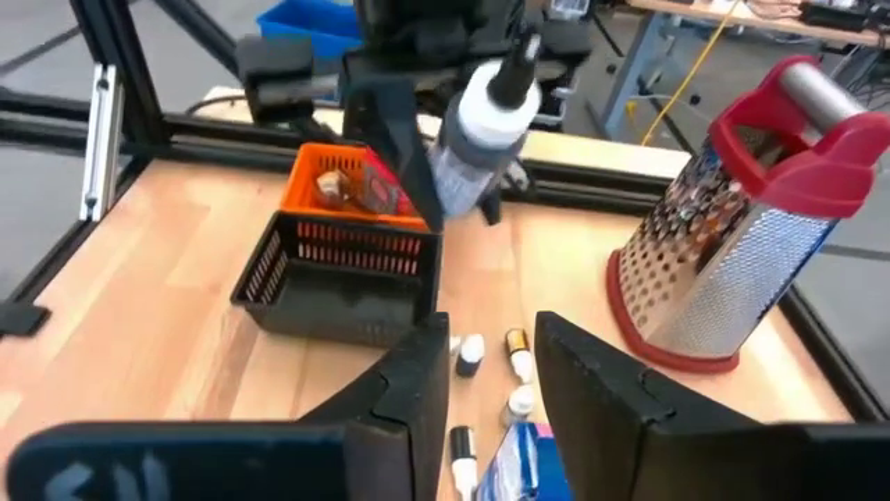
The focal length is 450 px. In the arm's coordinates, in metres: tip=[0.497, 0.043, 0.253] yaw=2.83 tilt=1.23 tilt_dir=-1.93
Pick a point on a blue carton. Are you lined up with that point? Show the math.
Blue carton: at (523, 478)
Going straight down, the gripper lands: below the picture
Offset right in the picture ~ 0.042 m
Offset up in the picture ~ 0.020 m
Picture right, in the arm's axes = (cos(yaw), sin(yaw)) = (cos(2.83), sin(2.83)) = (-0.952, 0.307)
Picture up, in the arm's axes = (-sin(yaw), cos(yaw)) = (-0.307, -0.952)
Move = offset right * picture right + offset up * picture up = 0.042 * (-0.952, 0.307) + 0.020 * (-0.307, -0.952) = (-0.046, -0.006) m
Target = tip + move = (0.497, 0.043) + (-0.046, -0.006) = (0.451, 0.037) m
Length of the move = sqrt((-0.046)**2 + (-0.006)**2) = 0.046 m
Lined up (within 0.02 m)? 0.046 >= 0.02, so no
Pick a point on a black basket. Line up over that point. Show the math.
Black basket: at (338, 283)
Going straight down, the gripper lands: below the picture
Offset right in the picture ~ -0.086 m
Offset up in the picture ~ 0.236 m
Picture right, in the arm's axes = (cos(yaw), sin(yaw)) = (cos(2.83), sin(2.83)) = (-0.952, 0.307)
Picture up, in the arm's axes = (-sin(yaw), cos(yaw)) = (-0.307, -0.952)
Move = offset right * picture right + offset up * picture up = -0.086 * (-0.952, 0.307) + 0.236 * (-0.307, -0.952) = (0.009, -0.251) m
Target = tip + move = (0.497, 0.043) + (0.009, -0.251) = (0.506, -0.208) m
Length of the move = sqrt(0.009**2 + (-0.251)**2) = 0.251 m
Lined up to begin with (within 0.02 m)? 0.251 >= 0.02, so no
